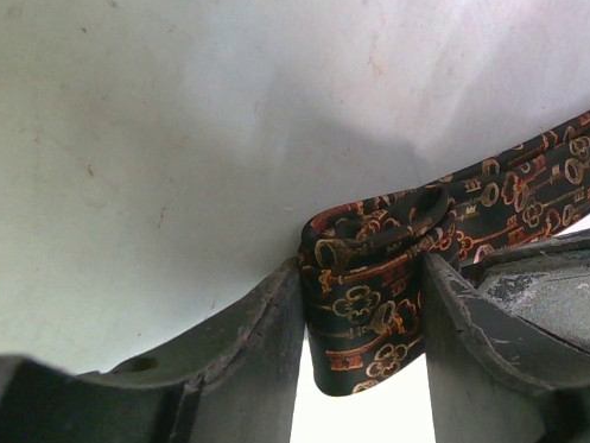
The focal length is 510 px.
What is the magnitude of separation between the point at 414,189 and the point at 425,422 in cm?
10.6

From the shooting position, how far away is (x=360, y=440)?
0.192 m

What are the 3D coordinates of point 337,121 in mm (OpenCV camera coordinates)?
(13, -29, 148)

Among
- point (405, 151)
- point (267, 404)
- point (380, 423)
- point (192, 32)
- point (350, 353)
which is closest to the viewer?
point (267, 404)

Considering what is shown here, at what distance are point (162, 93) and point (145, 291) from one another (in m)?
0.049

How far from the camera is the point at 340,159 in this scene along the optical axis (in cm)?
15.2

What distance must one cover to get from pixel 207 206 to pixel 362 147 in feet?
0.165

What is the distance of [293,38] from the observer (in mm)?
134

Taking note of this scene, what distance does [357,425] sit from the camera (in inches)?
7.46

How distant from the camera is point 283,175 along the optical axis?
0.144m

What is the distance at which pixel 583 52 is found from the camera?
0.195 m

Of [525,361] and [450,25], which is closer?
[525,361]

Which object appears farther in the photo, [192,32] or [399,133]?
[399,133]

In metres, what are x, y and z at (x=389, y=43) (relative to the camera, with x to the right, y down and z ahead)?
(0.028, -0.053, 0.148)

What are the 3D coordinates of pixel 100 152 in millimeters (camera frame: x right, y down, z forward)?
(-43, -16, 120)

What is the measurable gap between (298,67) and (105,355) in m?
0.089

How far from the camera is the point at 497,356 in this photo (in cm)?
7.3

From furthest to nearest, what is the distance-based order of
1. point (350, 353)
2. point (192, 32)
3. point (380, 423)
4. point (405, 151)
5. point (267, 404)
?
point (380, 423) → point (405, 151) → point (350, 353) → point (192, 32) → point (267, 404)

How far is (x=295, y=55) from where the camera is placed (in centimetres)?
13.5

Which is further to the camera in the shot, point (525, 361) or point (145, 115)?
point (145, 115)

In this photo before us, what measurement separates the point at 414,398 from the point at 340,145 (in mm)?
112

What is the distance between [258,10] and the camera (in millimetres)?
127
